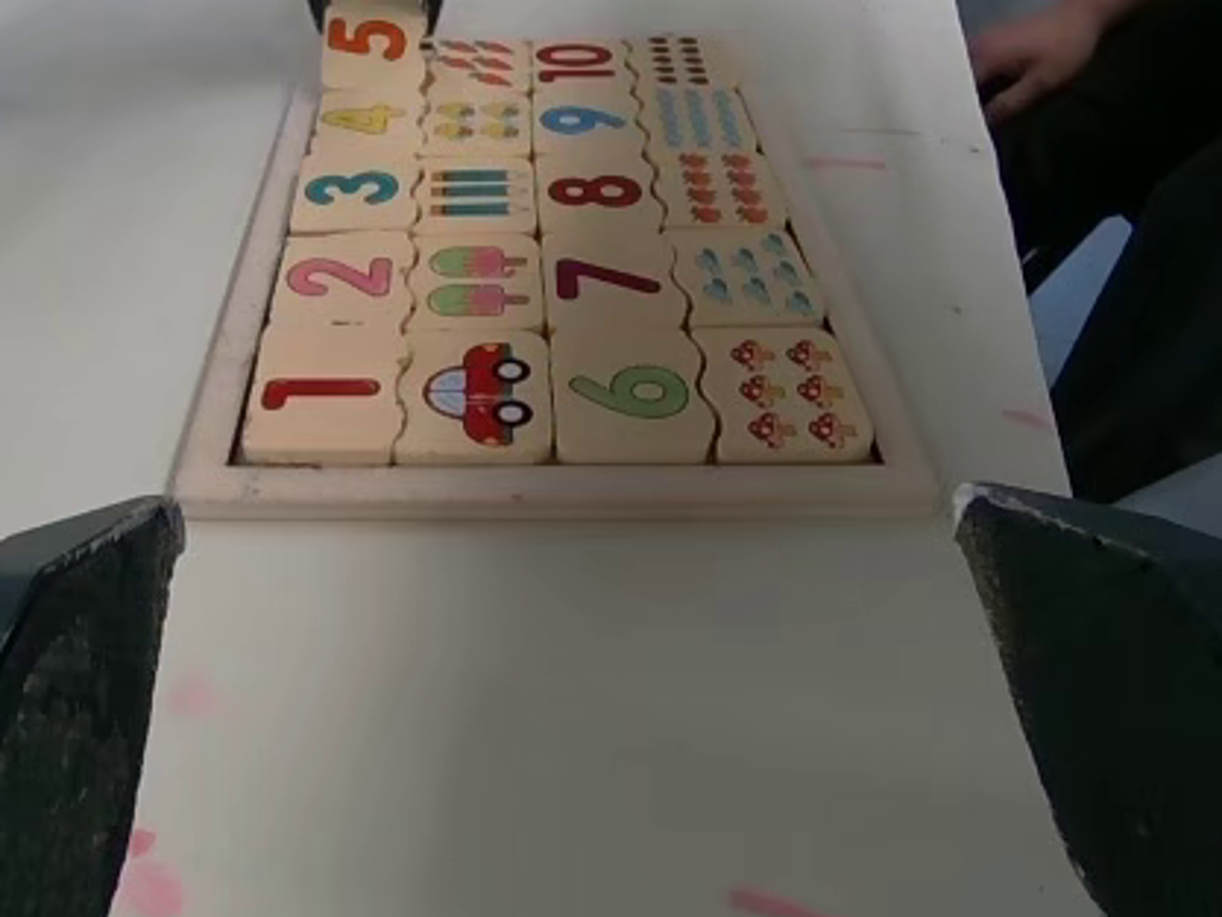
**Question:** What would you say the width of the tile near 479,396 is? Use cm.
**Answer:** About 2.7 centimetres across.

